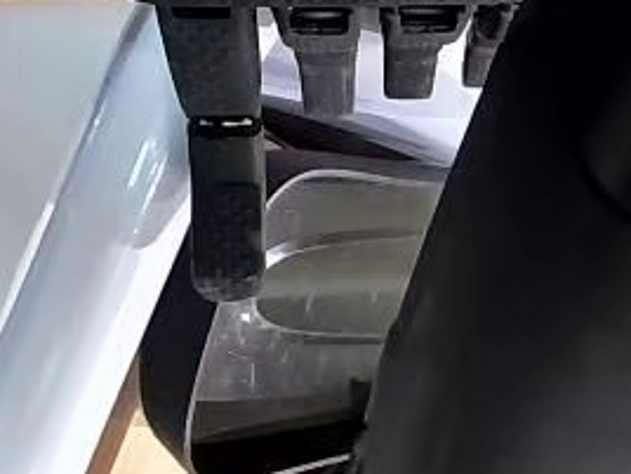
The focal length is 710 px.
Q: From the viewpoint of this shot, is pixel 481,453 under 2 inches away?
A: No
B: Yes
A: A
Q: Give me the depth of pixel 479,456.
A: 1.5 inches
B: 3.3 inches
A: B
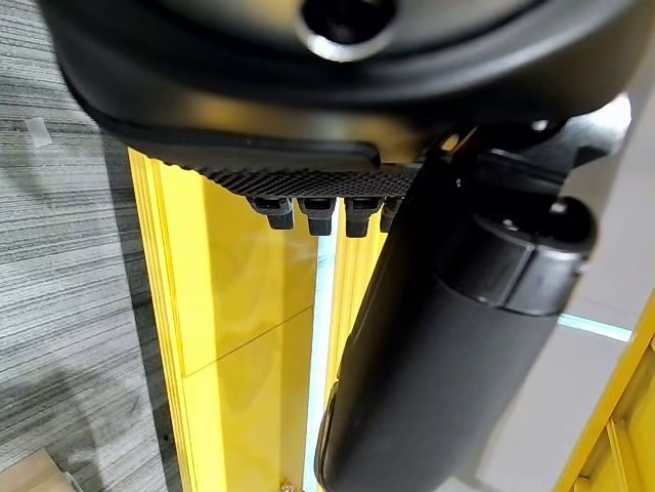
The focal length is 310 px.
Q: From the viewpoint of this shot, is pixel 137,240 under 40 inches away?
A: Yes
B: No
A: A
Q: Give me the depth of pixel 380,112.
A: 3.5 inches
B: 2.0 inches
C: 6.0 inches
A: B
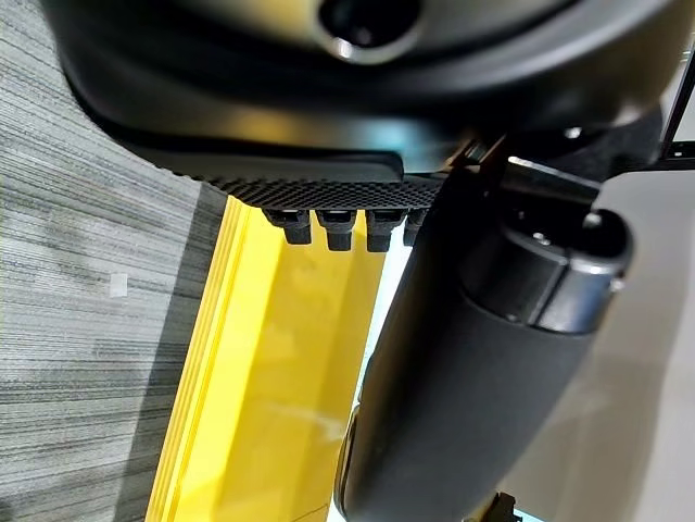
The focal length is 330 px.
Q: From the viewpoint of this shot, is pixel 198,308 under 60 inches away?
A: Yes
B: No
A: A
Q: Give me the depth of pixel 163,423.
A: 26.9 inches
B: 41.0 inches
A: A
